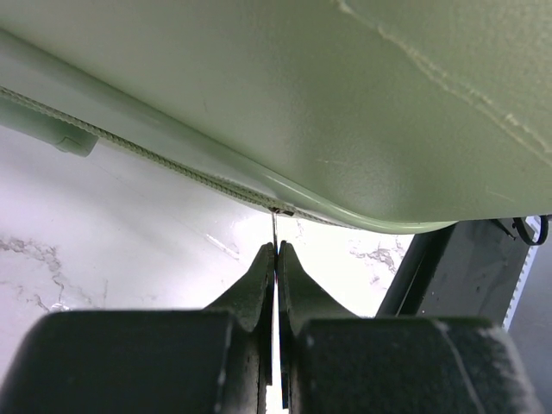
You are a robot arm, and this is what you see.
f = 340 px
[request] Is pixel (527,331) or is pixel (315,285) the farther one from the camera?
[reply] Pixel (527,331).
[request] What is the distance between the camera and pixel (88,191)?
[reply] 7.8 inches.
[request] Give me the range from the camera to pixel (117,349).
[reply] 1.3 inches.
